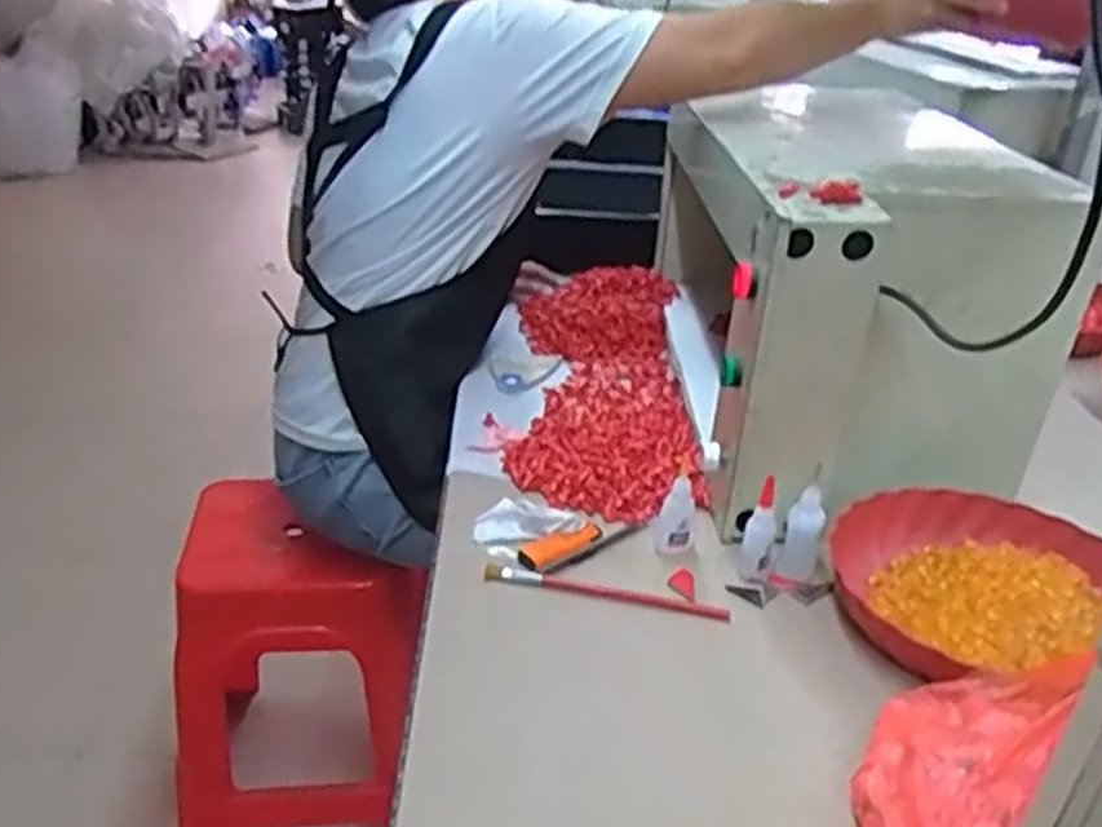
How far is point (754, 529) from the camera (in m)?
0.77
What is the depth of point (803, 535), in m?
0.77
